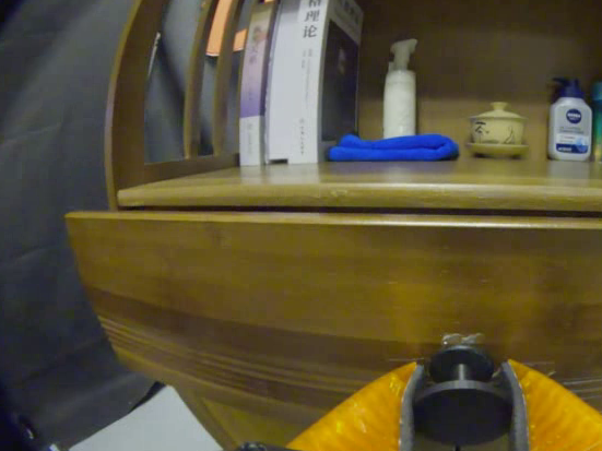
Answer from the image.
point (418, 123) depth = 49 centimetres.
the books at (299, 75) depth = 37 centimetres.
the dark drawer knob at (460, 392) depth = 9 centimetres.
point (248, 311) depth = 17 centimetres.
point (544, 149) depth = 41 centimetres.
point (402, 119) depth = 45 centimetres.
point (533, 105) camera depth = 40 centimetres.
